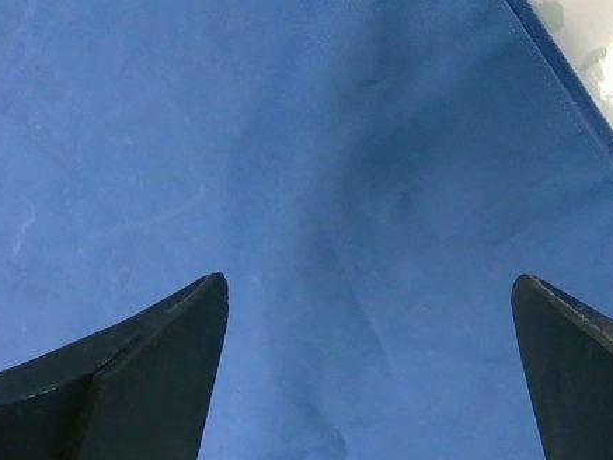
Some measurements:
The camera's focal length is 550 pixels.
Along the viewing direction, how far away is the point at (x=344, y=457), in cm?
27.6 cm or so.
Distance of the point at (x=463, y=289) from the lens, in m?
It's 0.207 m away.
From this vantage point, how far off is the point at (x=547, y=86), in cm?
Estimated at 15.8 cm.
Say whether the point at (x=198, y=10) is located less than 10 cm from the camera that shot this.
nope
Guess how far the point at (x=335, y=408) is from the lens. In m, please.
Estimated at 0.260 m.
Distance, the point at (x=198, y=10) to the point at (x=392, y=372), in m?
~0.162 m
